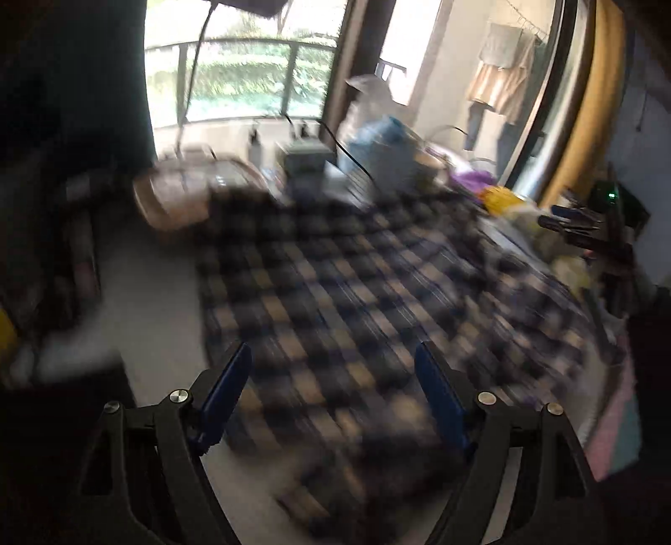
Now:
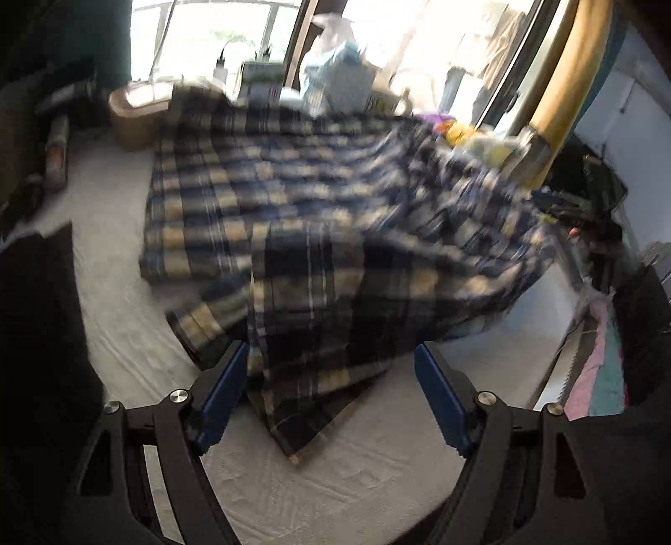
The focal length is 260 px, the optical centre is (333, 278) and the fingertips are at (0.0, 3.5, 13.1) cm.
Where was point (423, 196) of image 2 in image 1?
[476, 309]
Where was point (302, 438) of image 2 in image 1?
out of view
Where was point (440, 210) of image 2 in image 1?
[494, 325]
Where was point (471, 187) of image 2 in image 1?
[520, 289]
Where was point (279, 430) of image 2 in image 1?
out of view
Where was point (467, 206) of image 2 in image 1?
[516, 315]
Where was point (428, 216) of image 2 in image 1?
[482, 337]
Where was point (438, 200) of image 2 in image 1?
[489, 308]
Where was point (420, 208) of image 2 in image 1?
[476, 328]
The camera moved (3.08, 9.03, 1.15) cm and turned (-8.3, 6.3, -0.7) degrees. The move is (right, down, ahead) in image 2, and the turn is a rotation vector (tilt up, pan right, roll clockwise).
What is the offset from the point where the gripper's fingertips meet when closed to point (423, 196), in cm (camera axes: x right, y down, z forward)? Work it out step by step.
Same point in image 1: (476, 309)
Lens distortion: too large to triangulate
Depth ≈ 25.5 cm
Right of the camera ≈ 9.6 cm
Down from the camera ≈ -8.8 cm
Offset = (right, down, depth) − fingertips = (9.6, -8.8, 25.5) − (0.0, 3.5, 13.1) = (9.6, -12.3, 12.4) cm
Would the fingertips close on that exact spot? no
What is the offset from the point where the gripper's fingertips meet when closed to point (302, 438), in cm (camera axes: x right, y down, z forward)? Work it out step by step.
Same point in image 1: out of view, so can't triangulate
Depth ≈ 11.6 cm
Right of the camera ≈ -1.6 cm
Down from the camera ≈ 8.3 cm
Offset = (right, down, depth) − fingertips = (-1.6, 8.3, 11.6) − (0.0, 3.5, 13.1) = (-1.6, 4.8, -1.5) cm
Would the fingertips close on that exact spot? no
